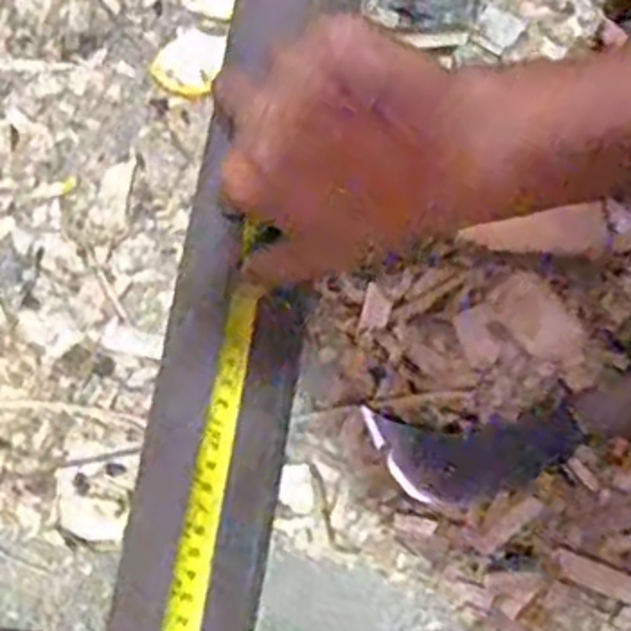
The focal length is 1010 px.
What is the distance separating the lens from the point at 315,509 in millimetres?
567

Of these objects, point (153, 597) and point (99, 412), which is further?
point (99, 412)

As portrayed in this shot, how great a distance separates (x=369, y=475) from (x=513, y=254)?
0.161 meters

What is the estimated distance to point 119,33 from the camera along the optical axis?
67.5 cm

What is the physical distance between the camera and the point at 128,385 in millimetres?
584

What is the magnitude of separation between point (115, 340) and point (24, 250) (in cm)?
8.1

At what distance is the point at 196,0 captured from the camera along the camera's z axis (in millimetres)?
680

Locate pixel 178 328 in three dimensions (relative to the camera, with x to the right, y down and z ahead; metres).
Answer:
(-0.067, 0.006, 0.490)

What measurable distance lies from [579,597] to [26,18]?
1.634ft

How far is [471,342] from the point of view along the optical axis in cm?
61.8

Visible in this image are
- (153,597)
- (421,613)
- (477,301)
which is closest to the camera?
(153,597)

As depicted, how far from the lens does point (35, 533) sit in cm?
54.7

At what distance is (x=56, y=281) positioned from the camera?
1.957 ft

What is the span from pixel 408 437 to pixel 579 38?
0.293 metres

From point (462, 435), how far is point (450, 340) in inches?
2.26

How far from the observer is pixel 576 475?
599mm

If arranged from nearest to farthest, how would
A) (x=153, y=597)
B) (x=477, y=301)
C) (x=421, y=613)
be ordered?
(x=153, y=597), (x=421, y=613), (x=477, y=301)

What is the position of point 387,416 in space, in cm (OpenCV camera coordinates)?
(4.1, 5.9, 59.8)

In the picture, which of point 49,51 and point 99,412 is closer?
point 99,412

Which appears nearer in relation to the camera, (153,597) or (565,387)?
(153,597)

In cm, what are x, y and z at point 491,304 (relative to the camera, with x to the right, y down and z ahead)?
(10.3, -0.6, 62.2)

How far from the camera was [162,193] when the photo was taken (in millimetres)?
635

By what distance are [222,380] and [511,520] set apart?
206 millimetres
